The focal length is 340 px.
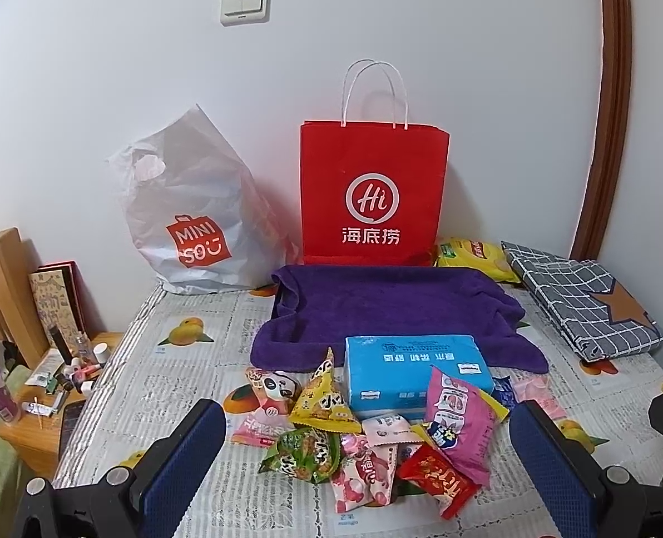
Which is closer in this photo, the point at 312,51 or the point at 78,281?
the point at 312,51

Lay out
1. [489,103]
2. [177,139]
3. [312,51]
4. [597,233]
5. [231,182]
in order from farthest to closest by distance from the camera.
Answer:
[597,233]
[489,103]
[312,51]
[231,182]
[177,139]

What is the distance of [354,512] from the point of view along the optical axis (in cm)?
24.3

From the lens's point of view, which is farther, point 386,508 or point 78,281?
point 78,281

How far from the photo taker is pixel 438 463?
0.262m

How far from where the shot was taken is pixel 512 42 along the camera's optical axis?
1.688 ft

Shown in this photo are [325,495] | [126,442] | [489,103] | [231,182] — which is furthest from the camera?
[489,103]

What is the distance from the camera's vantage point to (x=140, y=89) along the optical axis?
532 millimetres

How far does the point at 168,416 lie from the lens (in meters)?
0.340

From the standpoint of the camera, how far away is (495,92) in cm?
57.0

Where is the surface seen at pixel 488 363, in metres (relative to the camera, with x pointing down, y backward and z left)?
(0.124, -0.410, -0.209)

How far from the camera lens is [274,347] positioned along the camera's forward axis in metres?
0.404

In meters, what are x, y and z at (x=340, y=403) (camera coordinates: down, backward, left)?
(0.129, -0.312, -0.007)

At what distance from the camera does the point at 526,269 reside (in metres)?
0.553

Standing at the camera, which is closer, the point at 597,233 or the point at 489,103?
the point at 489,103

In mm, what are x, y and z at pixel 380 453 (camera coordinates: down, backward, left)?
(166, -274, -41)

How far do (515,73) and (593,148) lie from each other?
0.285 meters

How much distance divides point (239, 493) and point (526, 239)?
76.8 cm

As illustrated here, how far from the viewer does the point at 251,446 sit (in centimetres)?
31.4

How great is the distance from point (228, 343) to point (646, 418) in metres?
0.611

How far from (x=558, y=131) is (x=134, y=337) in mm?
920

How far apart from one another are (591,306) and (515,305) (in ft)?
0.696

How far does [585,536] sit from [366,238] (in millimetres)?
540
